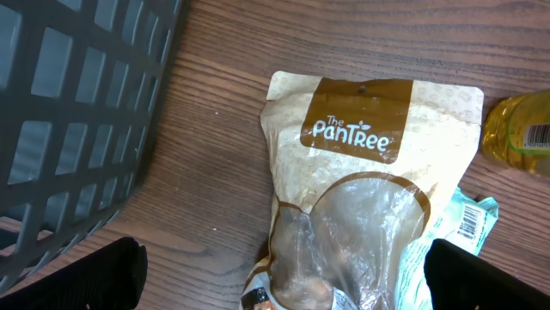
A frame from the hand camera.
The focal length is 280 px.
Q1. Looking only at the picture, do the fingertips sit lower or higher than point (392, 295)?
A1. In the picture, the fingertips appear higher than point (392, 295).

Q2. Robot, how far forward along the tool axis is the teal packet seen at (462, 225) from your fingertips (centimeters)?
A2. 10.0 cm forward.

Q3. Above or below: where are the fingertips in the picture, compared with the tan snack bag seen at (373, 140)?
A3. In the picture, the fingertips are below the tan snack bag seen at (373, 140).

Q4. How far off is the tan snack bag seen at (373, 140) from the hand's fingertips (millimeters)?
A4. Around 129 mm to the tan snack bag seen at (373, 140).

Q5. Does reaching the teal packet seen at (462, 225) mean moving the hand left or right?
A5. Right, judging by the image.

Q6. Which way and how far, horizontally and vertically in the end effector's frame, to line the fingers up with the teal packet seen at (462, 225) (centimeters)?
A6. The alignment correction needed for the teal packet seen at (462, 225) in gripper coordinates is 14.6 cm right and 7.1 cm down.

